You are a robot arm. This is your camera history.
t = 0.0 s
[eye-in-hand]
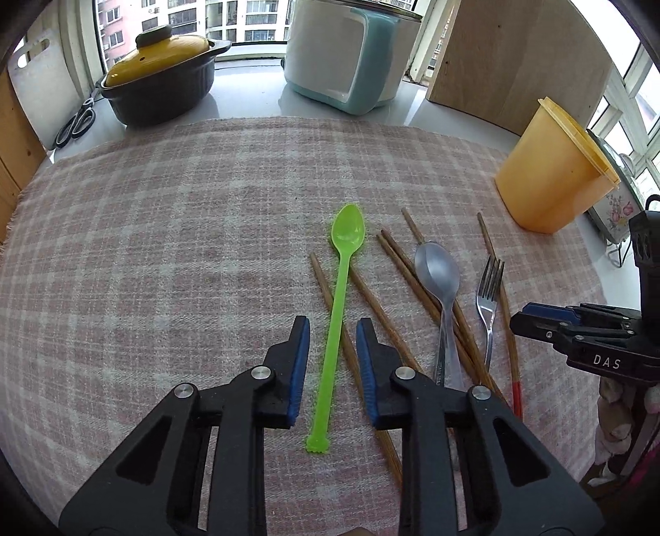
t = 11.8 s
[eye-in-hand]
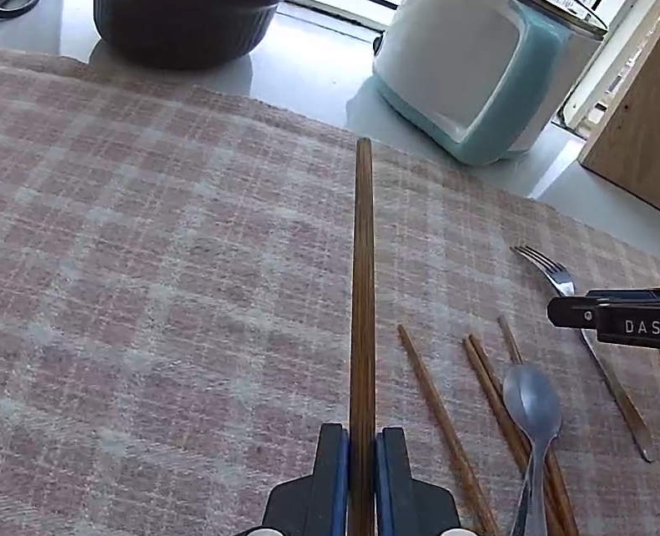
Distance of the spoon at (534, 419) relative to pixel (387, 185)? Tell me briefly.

approx 0.18 m

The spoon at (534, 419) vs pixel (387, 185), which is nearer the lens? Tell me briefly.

Looks like the spoon at (534, 419).

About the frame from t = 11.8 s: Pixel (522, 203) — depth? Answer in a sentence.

That's 0.39 m.

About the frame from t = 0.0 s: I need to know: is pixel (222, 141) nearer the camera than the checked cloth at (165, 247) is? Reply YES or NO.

NO

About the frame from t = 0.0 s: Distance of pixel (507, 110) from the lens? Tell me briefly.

Somewhere near 0.36 m.

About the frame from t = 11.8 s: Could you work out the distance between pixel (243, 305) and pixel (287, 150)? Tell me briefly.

~0.13 m

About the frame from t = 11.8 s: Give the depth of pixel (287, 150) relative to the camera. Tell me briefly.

Roughly 0.33 m from the viewpoint.

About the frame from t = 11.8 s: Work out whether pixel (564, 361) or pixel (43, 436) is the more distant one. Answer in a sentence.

That's pixel (564, 361).

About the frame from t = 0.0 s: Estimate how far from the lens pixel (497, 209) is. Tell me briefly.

About 0.25 m from the camera.

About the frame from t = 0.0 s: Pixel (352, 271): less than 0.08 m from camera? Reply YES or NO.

NO

